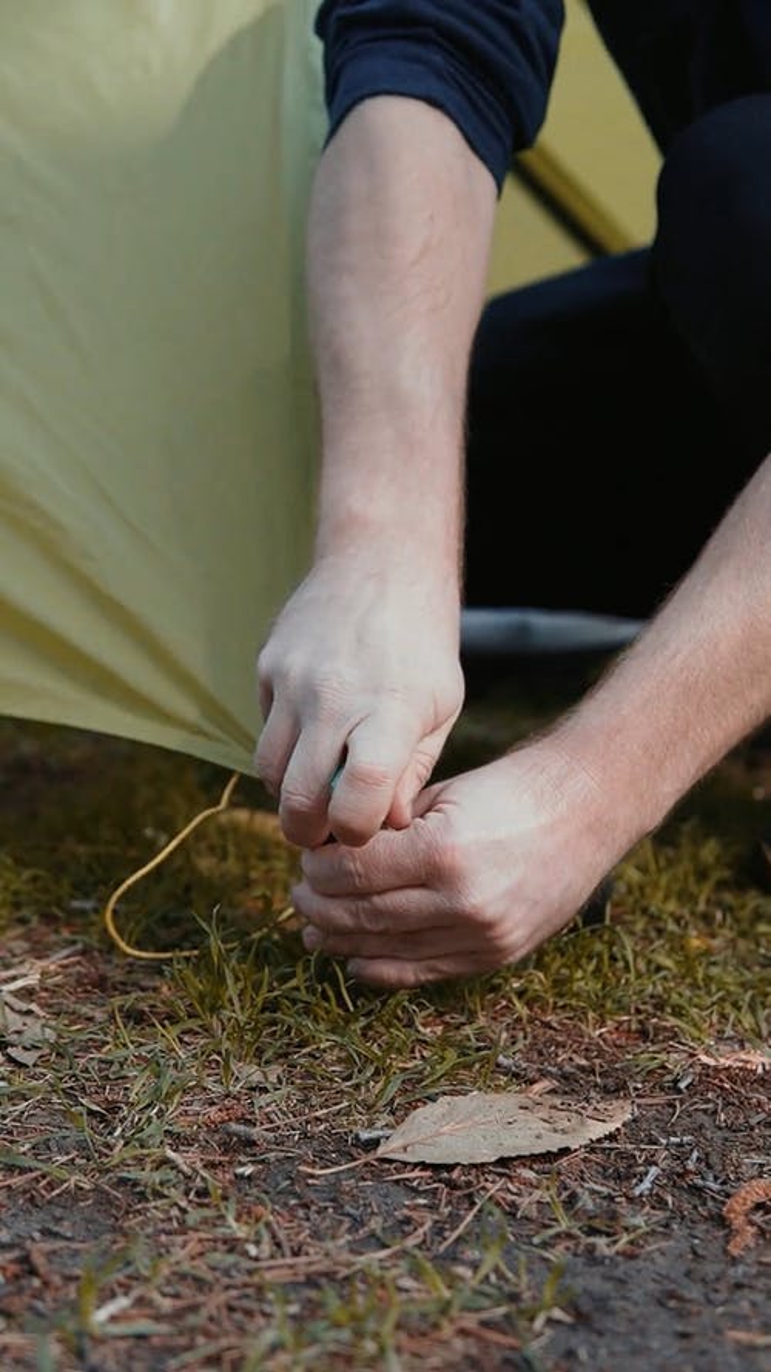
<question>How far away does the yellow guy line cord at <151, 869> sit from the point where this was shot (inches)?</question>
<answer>about 52.2 inches</answer>
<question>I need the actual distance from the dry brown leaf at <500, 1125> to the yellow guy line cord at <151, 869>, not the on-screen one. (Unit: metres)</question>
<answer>about 0.287 metres</answer>
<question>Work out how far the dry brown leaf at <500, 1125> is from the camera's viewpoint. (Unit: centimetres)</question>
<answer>about 110.4 centimetres</answer>
